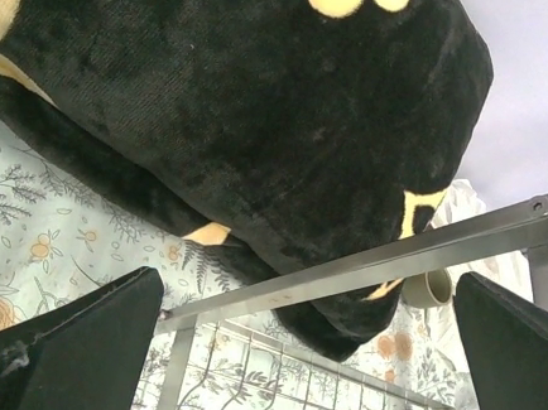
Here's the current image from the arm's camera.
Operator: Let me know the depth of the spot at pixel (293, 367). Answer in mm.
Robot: 524
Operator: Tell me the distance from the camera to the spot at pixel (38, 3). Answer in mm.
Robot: 292
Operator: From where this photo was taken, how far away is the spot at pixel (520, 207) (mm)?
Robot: 170
